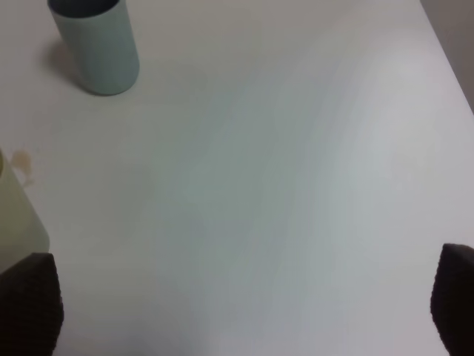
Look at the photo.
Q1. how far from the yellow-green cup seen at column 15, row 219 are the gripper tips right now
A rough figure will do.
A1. 24 centimeters

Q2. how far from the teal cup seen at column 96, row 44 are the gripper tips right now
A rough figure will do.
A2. 35 centimeters

